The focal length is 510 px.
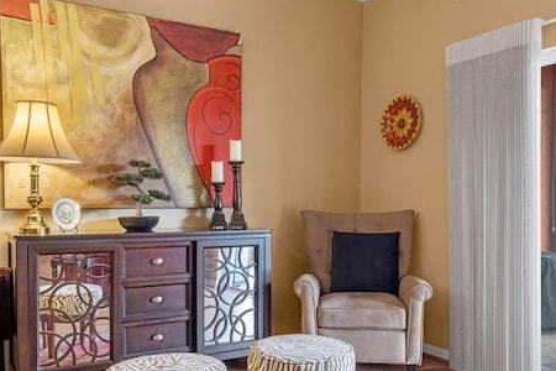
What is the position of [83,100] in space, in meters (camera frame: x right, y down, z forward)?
(-1.17, -0.51, 3.07)

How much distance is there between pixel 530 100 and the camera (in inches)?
116

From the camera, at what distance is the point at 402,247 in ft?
11.7

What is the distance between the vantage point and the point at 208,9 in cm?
357

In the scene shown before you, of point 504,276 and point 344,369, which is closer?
point 344,369

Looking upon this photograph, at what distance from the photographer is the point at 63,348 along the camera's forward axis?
2.63 m

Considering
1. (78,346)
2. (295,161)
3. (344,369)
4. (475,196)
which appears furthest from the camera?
(295,161)

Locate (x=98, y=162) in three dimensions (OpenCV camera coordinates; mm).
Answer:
(-1091, -138, 3098)

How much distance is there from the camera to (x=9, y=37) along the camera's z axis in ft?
9.42

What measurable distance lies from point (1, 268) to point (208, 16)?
6.84 ft

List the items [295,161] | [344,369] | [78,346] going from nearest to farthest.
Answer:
[344,369]
[78,346]
[295,161]

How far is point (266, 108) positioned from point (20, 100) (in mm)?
1682

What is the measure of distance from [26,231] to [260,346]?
1.39 meters

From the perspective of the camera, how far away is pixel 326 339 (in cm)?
236

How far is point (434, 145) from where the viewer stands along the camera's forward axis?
143 inches

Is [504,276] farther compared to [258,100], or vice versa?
[258,100]

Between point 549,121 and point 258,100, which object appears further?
point 258,100

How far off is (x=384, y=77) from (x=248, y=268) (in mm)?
1910

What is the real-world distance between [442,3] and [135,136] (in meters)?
2.27

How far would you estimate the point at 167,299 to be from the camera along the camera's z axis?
2.92 m

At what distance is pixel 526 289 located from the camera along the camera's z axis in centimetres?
292

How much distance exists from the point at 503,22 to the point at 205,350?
105 inches

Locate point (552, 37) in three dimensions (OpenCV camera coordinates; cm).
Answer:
(154, -83, 295)
